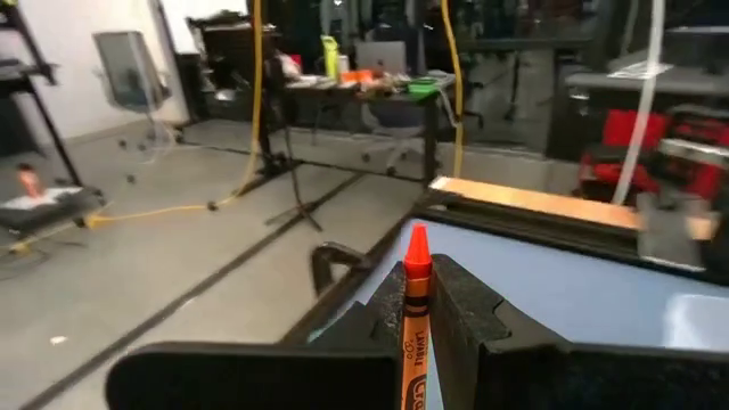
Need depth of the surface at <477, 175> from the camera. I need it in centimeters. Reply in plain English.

It's about 280 centimetres away.

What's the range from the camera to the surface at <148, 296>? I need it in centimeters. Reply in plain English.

It's 175 centimetres away.

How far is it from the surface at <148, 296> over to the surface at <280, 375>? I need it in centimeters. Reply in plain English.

Estimated: 204 centimetres.

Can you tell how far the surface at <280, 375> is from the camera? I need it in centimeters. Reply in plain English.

Roughly 4 centimetres from the viewpoint.

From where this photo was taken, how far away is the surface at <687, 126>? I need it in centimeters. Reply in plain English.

28 centimetres from the camera.

